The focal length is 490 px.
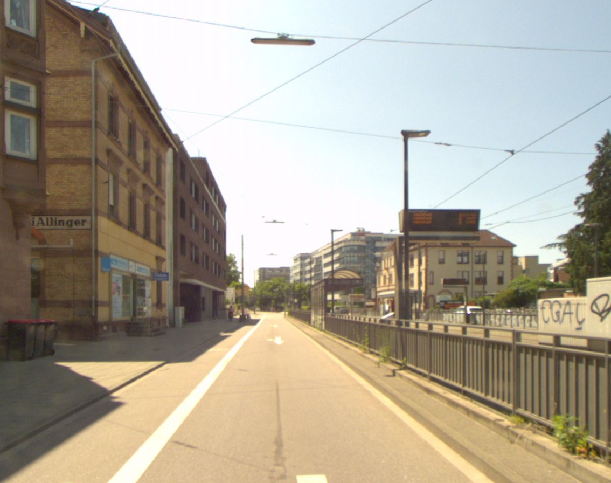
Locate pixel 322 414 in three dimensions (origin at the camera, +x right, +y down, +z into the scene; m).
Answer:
(0.23, 2.60, 7.10)

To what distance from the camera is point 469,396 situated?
6.20 metres

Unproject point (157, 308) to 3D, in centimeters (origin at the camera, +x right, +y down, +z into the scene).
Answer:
(-929, 421, 2966)

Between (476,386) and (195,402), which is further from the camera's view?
(195,402)

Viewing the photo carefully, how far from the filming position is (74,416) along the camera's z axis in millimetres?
7041

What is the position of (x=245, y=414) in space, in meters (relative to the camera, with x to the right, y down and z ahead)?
(-0.95, 2.65, 7.16)

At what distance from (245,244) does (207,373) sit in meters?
55.8

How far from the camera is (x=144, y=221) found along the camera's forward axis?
27.4 metres

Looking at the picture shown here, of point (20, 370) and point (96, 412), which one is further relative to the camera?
point (20, 370)

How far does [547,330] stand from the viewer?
4.62 metres

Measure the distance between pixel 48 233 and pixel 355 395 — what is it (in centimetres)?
1654

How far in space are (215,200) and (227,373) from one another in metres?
50.4

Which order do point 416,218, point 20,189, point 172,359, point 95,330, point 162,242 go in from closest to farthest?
point 416,218 < point 20,189 < point 172,359 < point 95,330 < point 162,242

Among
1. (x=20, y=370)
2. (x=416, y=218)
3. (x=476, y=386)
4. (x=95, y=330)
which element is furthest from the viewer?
(x=95, y=330)

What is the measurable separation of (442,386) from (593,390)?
11.3 feet

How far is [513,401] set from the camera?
16.3 ft

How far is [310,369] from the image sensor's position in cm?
1202

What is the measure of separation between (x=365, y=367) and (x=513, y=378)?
21.5 ft

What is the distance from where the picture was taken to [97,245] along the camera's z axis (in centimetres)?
1997

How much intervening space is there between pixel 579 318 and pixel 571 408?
77 centimetres

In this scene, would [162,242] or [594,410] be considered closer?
[594,410]

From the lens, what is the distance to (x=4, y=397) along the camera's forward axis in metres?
7.96

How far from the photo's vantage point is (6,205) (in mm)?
12918
